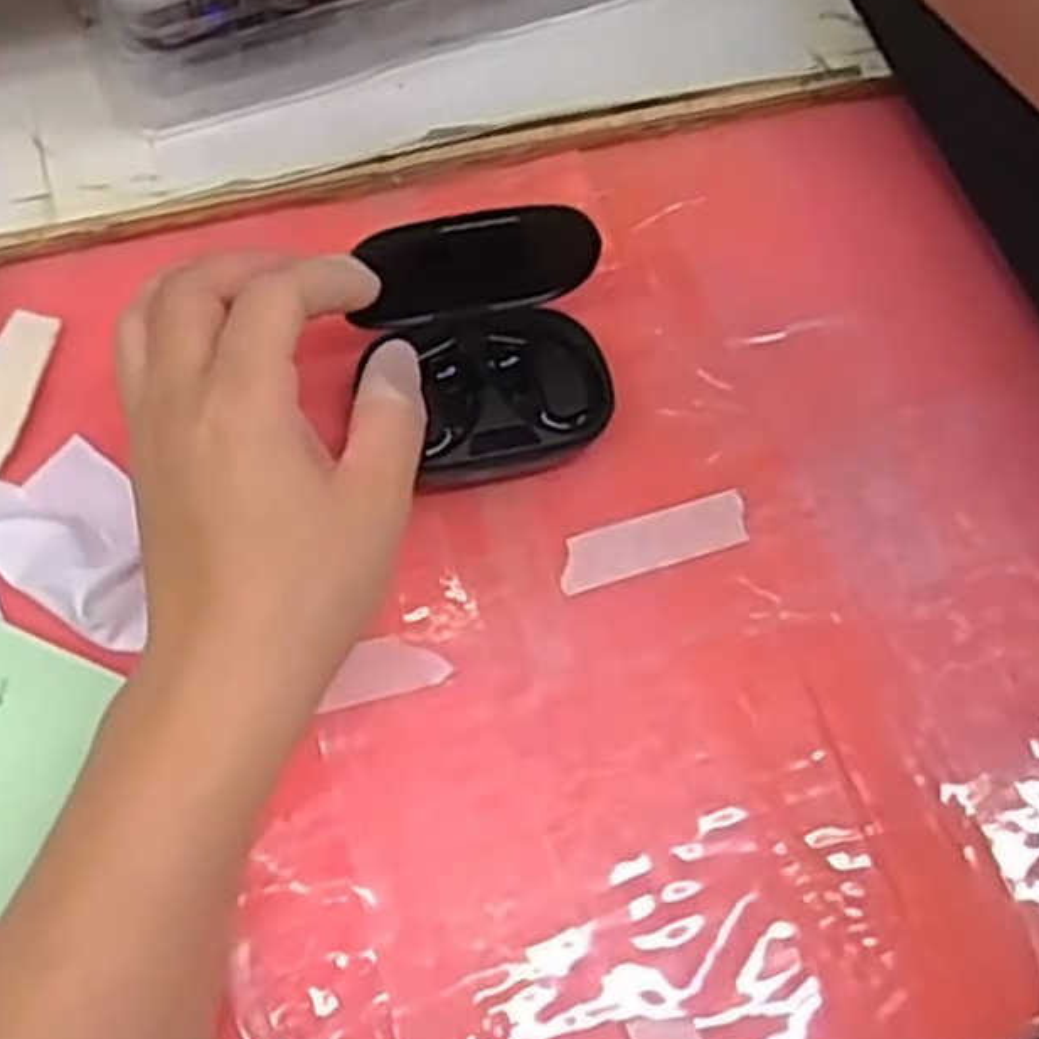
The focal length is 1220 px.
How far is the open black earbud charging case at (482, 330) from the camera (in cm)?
41.3
